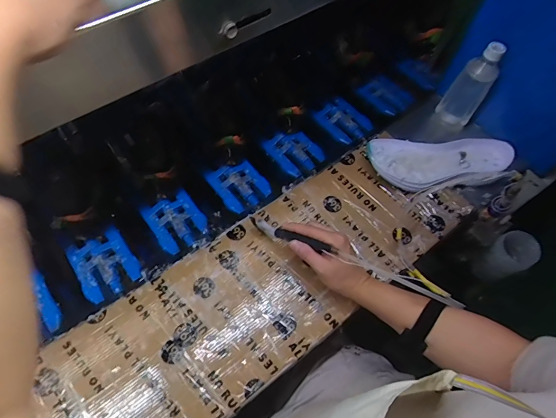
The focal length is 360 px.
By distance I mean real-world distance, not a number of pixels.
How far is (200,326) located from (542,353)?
0.44 metres

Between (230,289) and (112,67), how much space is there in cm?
58.8

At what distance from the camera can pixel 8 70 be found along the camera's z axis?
0.753ft

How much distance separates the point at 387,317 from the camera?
1.774ft

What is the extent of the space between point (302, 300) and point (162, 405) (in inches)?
9.75

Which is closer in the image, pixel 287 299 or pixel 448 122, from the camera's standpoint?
pixel 287 299

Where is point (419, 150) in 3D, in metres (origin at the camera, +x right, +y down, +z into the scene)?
(0.278, -0.114, 0.717)

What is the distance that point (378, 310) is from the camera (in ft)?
1.78

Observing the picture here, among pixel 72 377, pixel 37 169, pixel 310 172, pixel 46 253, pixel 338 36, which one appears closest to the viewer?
pixel 72 377

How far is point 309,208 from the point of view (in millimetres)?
665

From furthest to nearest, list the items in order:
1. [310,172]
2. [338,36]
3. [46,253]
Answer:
[338,36]
[310,172]
[46,253]

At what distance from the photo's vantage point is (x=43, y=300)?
1.959ft

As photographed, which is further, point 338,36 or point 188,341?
point 338,36

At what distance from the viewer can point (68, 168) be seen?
615 millimetres

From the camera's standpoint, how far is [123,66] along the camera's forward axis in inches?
32.46

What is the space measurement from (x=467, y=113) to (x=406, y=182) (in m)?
0.23

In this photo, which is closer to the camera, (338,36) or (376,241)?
(376,241)

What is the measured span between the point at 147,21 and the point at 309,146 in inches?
16.95

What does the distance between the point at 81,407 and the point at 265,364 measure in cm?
25.8

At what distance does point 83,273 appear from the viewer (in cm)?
63.1

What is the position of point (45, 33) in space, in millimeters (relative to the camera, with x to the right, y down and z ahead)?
(-164, -124, 257)

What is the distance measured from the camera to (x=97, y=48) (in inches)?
31.73

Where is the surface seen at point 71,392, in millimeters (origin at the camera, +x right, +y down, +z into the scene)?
(-287, 255, 507)
